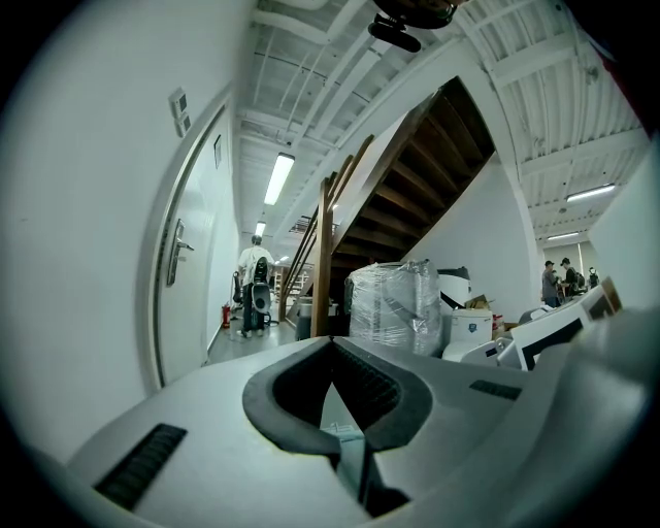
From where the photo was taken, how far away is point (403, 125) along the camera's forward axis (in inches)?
47.81

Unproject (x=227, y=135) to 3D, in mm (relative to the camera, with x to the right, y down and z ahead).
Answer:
(-1073, -1312, 1160)

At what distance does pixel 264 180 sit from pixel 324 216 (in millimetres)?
1662

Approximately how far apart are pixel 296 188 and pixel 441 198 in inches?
107.20

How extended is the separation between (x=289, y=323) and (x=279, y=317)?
1.159 ft

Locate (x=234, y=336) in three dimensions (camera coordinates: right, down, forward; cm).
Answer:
(-173.8, 132.5, 238.5)

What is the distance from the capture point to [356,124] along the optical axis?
1485 mm

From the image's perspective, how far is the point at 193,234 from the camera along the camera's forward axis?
1037 millimetres

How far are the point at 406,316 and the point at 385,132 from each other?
1.978 meters

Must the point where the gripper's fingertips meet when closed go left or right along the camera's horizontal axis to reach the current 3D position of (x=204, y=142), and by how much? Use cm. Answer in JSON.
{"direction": "left", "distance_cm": 88.7}

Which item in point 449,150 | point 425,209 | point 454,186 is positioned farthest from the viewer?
point 425,209

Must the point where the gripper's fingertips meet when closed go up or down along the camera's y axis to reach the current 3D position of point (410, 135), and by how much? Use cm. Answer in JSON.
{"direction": "up", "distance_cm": 131.0}

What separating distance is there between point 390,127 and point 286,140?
1.412 metres

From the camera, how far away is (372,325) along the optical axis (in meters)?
1.277

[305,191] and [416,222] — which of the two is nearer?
[416,222]

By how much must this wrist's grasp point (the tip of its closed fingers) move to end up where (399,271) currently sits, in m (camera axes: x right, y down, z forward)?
(0.544, 0.019, 1.104)

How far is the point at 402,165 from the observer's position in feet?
5.012

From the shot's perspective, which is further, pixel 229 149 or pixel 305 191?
pixel 305 191

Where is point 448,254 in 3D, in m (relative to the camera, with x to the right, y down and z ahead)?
(1.728, -0.129, 2.014)

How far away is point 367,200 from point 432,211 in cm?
133.3

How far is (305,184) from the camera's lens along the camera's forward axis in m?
2.905

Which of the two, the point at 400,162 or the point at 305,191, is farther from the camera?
the point at 305,191

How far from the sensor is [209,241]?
1546mm

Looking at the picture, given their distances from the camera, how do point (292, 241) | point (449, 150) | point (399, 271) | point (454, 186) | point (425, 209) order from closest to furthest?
point (399, 271), point (449, 150), point (454, 186), point (425, 209), point (292, 241)

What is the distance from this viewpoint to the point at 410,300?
1165 millimetres

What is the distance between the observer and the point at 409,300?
1166mm

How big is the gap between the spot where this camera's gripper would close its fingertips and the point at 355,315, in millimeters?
1472
